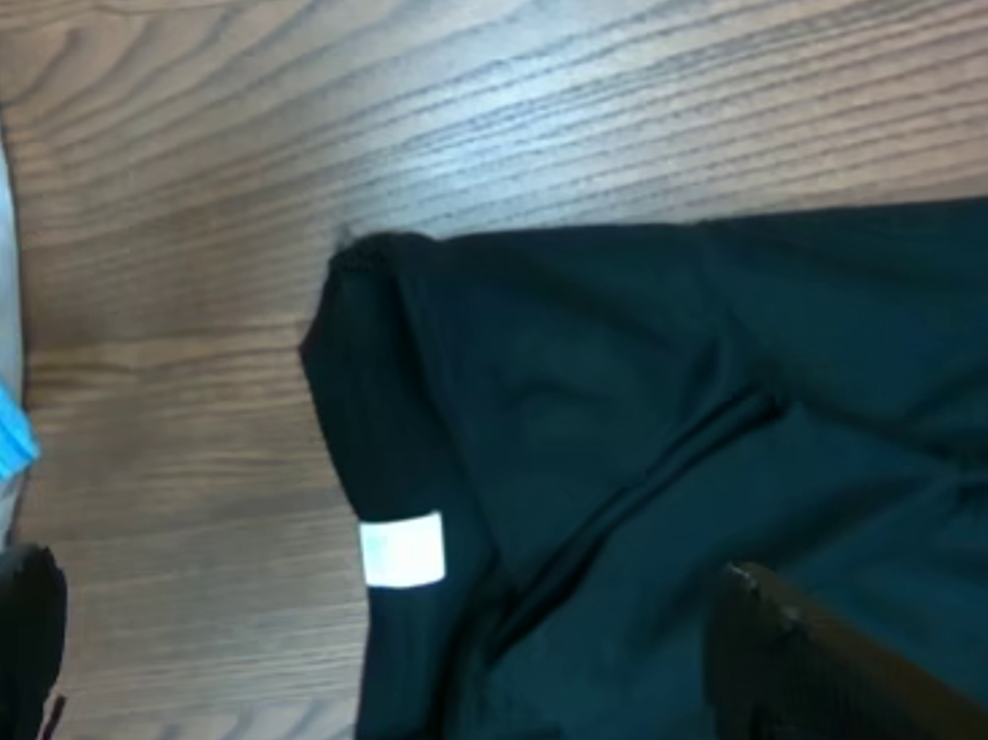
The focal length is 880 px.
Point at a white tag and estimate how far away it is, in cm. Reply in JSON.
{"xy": [402, 542], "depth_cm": 34.1}
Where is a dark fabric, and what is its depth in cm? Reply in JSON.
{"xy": [900, 402], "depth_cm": 34.2}
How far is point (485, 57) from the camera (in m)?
0.339
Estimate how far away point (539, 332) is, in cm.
33.6
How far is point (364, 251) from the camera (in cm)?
34.4
